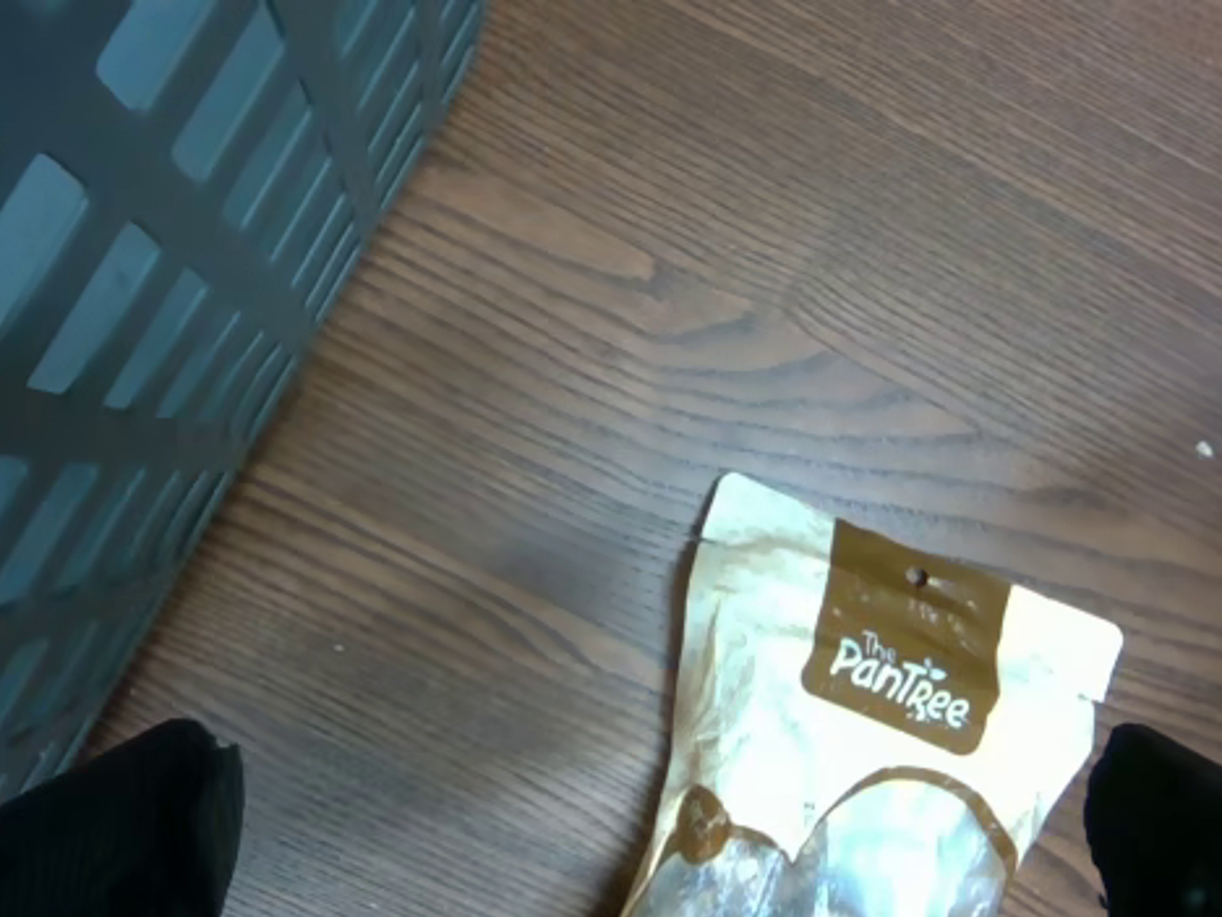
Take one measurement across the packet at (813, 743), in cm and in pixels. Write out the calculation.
True size ≈ 13.5 cm
Endpoints: (676, 706), (1049, 807)
Size in the image = √((1049 - 676)² + (807 - 706)²) = 386 px
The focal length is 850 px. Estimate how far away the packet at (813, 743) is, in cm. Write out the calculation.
Distance = focal length × true size / size in the image = 850 × 13.5 / 386 = 29.7 cm
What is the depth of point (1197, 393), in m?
0.320
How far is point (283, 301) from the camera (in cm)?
21.1
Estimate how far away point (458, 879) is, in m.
0.277
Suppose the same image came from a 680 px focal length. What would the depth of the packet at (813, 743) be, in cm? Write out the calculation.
Distance = focal length × true size / size in the image = 680 × 13.5 / 386 = 23.8 cm
